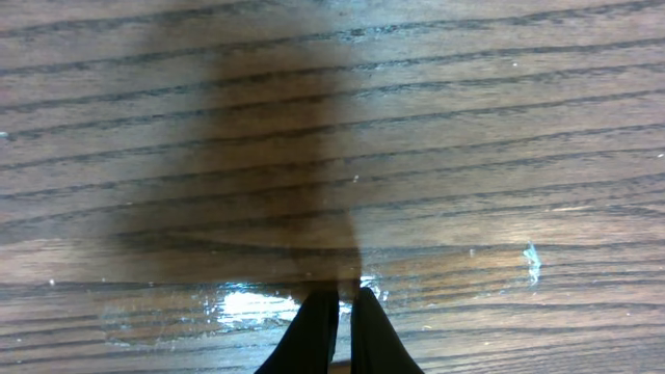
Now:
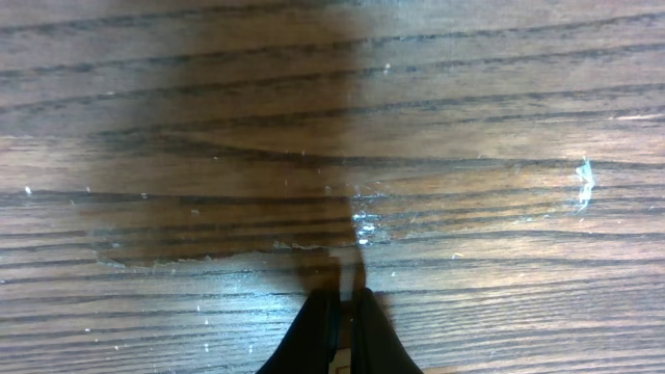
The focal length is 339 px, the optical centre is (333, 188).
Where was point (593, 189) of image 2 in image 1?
[541, 267]
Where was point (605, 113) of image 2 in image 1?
[541, 207]
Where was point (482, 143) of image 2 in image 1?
[440, 234]
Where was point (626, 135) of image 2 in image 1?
[562, 223]
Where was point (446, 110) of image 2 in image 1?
[407, 209]
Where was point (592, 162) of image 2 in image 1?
[536, 245]
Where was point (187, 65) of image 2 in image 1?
[192, 181]
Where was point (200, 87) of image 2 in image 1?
[202, 197]
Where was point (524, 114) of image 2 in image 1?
[473, 210]
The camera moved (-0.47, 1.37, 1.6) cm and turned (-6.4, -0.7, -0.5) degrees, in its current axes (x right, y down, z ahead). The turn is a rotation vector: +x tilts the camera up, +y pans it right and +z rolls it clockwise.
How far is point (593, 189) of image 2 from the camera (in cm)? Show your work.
In image 1: (541, 267)
Lens distortion: small
Corrected for the turn = (541, 267) rotated by (6.4, 0.7, 0.5) degrees = (542, 230)
Parallax in x = 542 - 593 = -51 px
Pixels from centre = 542 - 333 = 209 px
Depth = (focal length * move right - pixels from centre * move ahead) / parallax = (339 * (-0.47) - 209 * 1.6) / (-51) = (-159.33 - 334.4) / (-51) = -493.73 / (-51) = 9.7 cm
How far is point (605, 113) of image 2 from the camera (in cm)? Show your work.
In image 1: (541, 207)
Lens distortion: small
Corrected for the turn = (541, 207) rotated by (6.4, 0.7, 0.5) degrees = (547, 171)
Parallax in x = 547 - 605 = -58 px
Pixels from centre = 547 - 333 = 214 px
Depth = (focal length * move right - pixels from centre * move ahead) / parallax = (339 * (-0.47) - 214 * 1.6) / (-58) = (-159.33 - 342.4) / (-58) = -501.73 / (-58) = 8.7 cm
